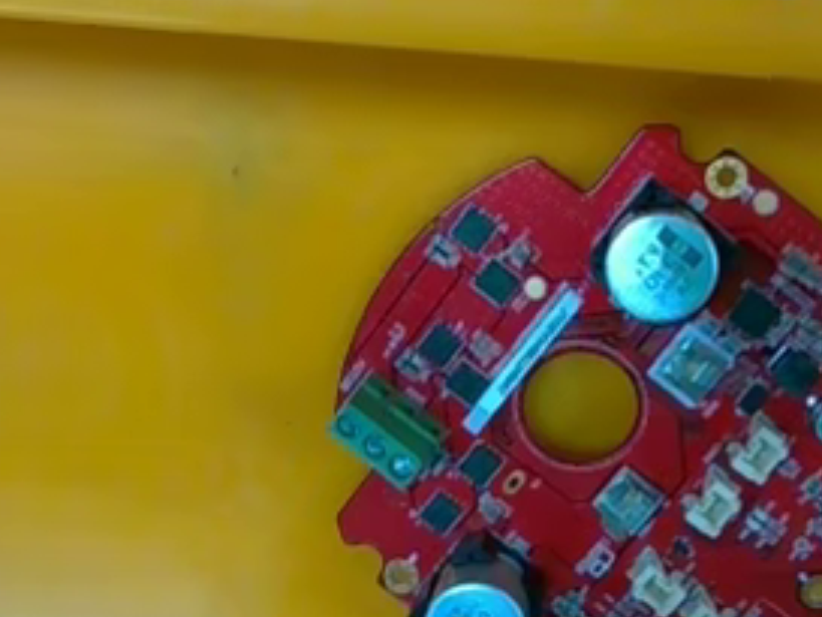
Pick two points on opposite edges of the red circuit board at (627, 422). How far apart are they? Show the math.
True size ≈ 7.6 cm
Edges: (536, 591), (761, 175)
Size in pixels = √((761 - 536)² + (591 - 175)²) = 473 px
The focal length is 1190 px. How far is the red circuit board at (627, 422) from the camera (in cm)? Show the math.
Depth = focal length · true size / size in pixels = 1190 · 7.6 / 473 = 19.1 cm
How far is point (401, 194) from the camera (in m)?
0.184
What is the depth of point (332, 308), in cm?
19.0
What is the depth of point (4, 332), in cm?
19.0
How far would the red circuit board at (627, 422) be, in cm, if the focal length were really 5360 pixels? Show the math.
Depth = focal length · true size / size in pixels = 5360 · 7.6 / 473 = 86.1 cm
